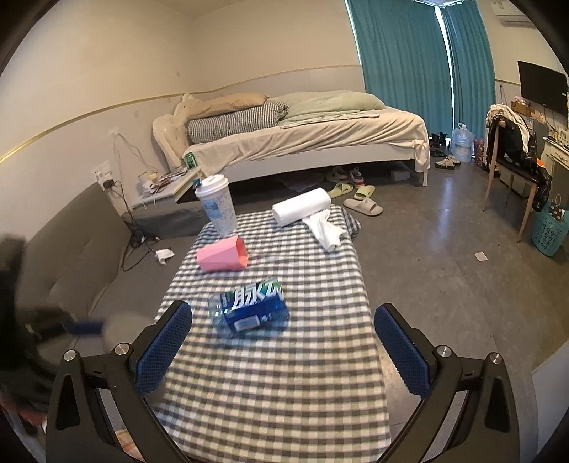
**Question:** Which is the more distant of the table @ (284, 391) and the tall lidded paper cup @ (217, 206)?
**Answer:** The tall lidded paper cup.

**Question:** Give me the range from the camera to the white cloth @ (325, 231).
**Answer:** 44.0 cm.

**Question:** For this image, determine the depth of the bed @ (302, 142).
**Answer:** 147.2 cm.

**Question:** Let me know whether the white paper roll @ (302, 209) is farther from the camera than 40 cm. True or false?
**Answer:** True.

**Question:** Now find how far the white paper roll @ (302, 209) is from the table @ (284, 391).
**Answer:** 39.2 cm.

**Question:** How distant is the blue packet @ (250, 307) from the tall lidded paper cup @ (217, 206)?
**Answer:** 29.9 cm.

